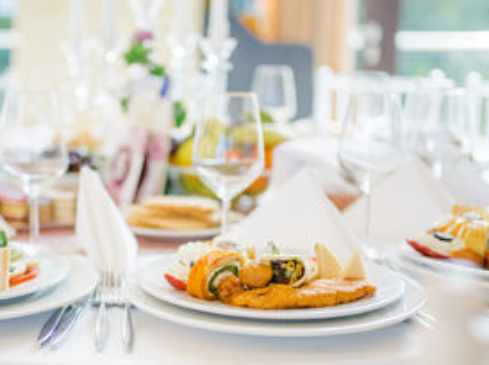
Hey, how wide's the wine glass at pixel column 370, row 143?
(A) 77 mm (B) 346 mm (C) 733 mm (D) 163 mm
(A)
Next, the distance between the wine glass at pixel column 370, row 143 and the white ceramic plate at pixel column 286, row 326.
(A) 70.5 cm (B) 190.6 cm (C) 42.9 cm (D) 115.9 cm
(C)
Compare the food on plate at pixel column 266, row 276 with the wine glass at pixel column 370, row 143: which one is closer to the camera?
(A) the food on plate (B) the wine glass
(A)
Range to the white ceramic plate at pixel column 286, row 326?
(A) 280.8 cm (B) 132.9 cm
(B)
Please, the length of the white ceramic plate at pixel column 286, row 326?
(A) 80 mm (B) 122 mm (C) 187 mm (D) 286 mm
(D)
